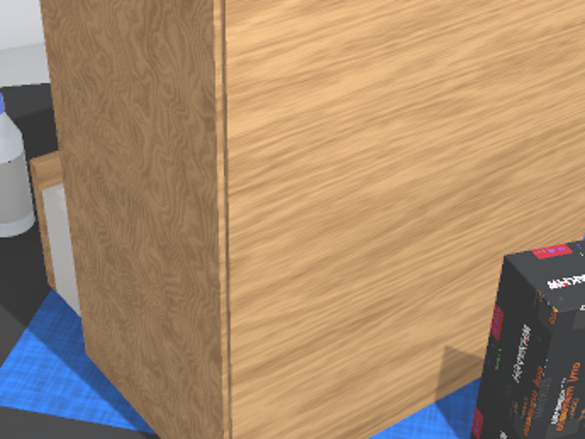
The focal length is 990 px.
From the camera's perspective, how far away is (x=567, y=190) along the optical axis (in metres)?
0.720

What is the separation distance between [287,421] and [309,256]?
0.127 metres

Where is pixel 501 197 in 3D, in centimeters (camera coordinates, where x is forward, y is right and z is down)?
(67.2, 13.7, -1.4)

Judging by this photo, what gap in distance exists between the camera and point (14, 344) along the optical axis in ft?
2.574

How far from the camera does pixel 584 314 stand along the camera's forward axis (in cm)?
58.8

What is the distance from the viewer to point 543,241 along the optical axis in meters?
0.733

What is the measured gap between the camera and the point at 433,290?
67.3cm

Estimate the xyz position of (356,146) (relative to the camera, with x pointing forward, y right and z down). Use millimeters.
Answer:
(558, 35, -40)

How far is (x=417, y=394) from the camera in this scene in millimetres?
724

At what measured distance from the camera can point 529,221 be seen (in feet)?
2.323

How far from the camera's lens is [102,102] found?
59.1cm

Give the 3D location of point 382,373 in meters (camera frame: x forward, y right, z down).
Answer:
(0.682, 0.061, 0.106)

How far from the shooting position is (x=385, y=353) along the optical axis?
2.208ft
